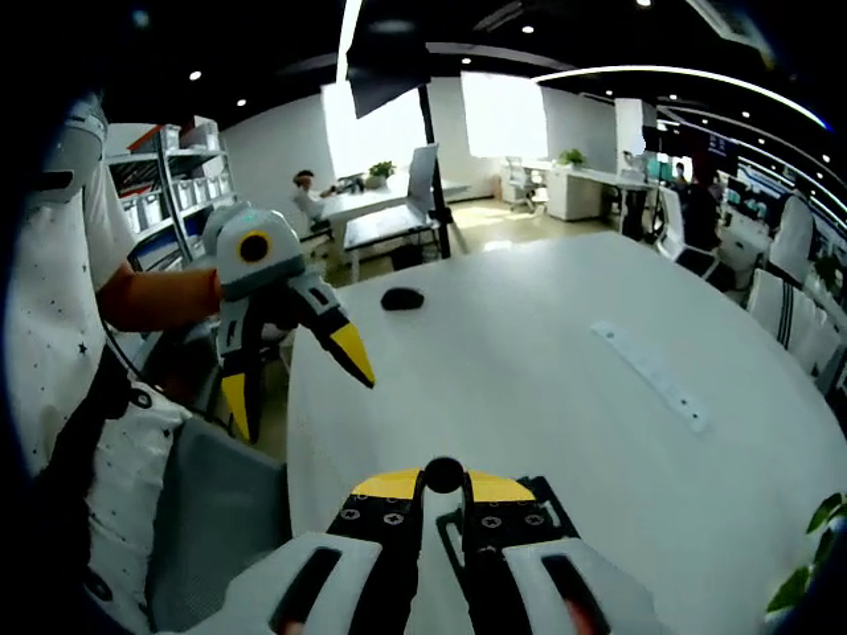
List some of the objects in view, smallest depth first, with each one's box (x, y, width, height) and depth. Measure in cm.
- white power strip: [592, 321, 116, 113], 40.4 cm
- black computer mouse: [381, 287, 44, 24], 61.0 cm
- white office chair: [344, 144, 95, 139], 83.8 cm
- white office desk: [320, 173, 147, 72], 193.8 cm
- green leafy plant: [369, 160, 27, 19], 270.6 cm
- white office desk: [547, 165, 109, 56], 319.8 cm
- green leafy plant: [558, 148, 28, 19], 322.8 cm
- white office chair: [506, 157, 42, 55], 381.1 cm

